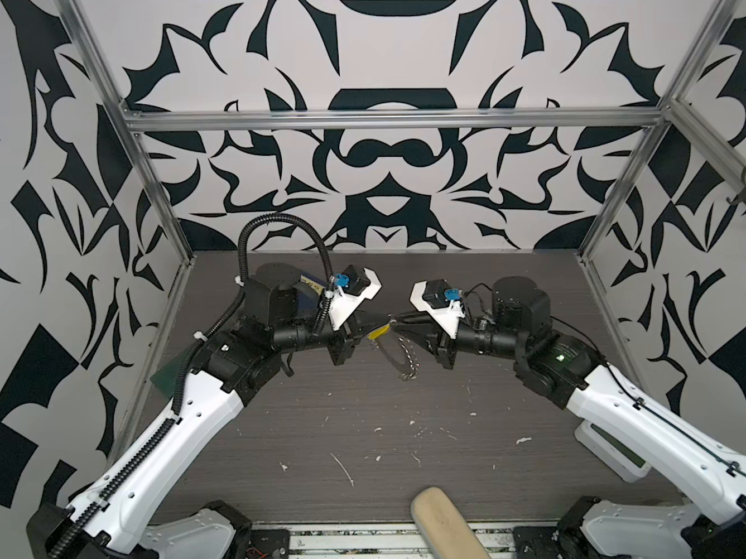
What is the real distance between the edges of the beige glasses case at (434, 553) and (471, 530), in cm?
7.6
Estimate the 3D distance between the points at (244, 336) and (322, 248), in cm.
15.2
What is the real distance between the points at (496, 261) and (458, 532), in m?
0.755
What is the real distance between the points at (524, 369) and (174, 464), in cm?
41.7
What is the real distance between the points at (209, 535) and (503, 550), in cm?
51.3
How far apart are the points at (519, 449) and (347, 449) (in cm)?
35.8
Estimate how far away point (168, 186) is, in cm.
110.3
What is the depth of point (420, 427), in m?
0.906
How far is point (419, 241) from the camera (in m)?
1.258
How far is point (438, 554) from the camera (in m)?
0.728
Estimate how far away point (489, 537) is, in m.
0.775
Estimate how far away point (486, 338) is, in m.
0.589
